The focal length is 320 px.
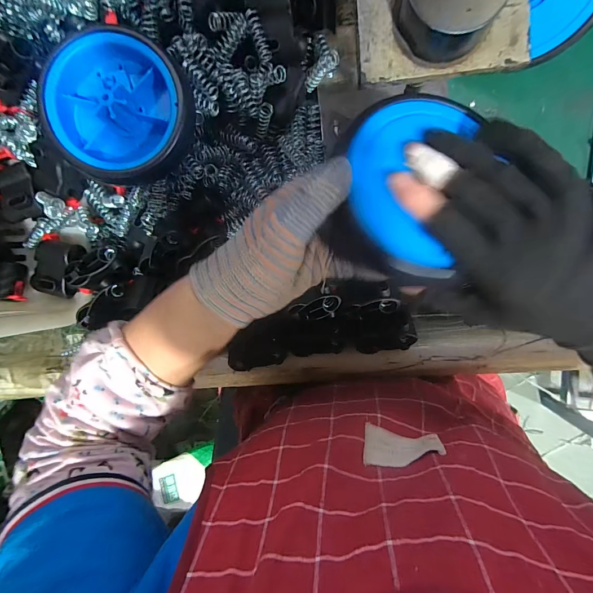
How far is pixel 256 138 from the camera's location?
0.368m

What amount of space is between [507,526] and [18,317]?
1.517 feet

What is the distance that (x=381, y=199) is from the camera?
0.641ft

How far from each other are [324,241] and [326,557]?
195 mm

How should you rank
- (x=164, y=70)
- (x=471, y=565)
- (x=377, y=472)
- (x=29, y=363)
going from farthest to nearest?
(x=29, y=363) > (x=164, y=70) > (x=377, y=472) > (x=471, y=565)

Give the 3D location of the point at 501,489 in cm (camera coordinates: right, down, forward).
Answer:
(13.7, 12.9, 21.6)

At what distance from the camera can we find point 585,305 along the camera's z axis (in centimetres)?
17.8

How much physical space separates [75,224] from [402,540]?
0.448 m

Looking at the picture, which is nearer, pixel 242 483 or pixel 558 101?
pixel 242 483

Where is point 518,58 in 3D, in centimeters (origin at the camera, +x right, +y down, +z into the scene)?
(11.5, -12.3, 16.4)

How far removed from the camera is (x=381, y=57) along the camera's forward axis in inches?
6.67

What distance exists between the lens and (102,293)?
354mm

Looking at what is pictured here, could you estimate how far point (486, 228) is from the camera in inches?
7.03

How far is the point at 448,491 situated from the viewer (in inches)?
8.04

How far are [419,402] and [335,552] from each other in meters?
0.161

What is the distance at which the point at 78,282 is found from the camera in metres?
0.350

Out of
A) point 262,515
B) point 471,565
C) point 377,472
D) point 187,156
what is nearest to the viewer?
point 471,565

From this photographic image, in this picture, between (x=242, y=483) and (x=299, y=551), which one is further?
(x=242, y=483)

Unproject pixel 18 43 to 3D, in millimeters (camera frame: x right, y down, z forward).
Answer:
(-277, -252, 316)

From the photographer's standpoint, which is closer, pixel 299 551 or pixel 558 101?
pixel 299 551

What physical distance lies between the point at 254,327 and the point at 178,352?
122 millimetres

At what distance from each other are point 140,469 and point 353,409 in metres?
0.187

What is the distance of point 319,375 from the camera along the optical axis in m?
0.369
